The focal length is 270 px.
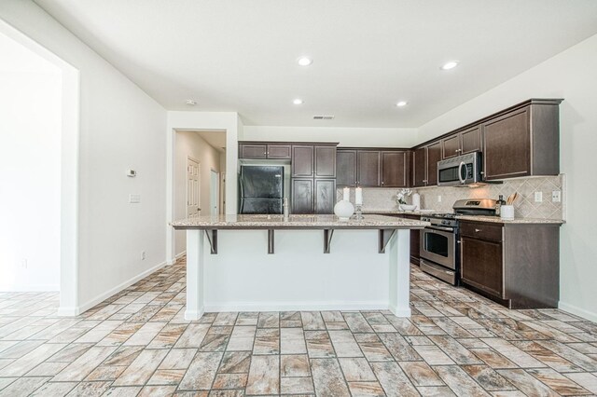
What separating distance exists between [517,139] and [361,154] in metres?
2.65

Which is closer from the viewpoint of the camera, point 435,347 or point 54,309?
point 435,347

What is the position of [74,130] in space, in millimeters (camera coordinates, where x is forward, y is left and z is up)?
(2611, 2133, 643)

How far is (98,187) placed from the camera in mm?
2898

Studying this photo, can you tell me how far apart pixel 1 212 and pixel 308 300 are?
3.57 m

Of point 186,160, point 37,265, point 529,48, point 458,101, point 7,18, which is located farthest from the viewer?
point 186,160

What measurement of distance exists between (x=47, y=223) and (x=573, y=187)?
5.55 metres

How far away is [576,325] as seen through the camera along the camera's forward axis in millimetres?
2408

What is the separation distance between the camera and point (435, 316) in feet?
8.55

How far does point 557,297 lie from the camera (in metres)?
2.80

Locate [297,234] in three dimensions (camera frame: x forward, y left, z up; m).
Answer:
(2.75, 0.01, -0.36)

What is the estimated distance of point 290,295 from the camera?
275 cm

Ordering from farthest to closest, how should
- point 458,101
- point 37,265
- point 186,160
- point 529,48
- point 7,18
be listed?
1. point 186,160
2. point 458,101
3. point 37,265
4. point 529,48
5. point 7,18

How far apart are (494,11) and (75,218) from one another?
402 centimetres

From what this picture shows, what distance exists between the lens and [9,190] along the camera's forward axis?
3098 mm

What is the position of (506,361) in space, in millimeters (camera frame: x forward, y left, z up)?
(1866, -1417, -1106)

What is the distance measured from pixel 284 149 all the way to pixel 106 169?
2736 mm

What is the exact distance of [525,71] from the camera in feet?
10.3

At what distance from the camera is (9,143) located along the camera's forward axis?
3084 millimetres

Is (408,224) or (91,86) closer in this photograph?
(408,224)

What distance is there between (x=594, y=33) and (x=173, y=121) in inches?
206

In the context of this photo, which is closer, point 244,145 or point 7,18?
point 7,18

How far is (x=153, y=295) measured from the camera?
3.13m
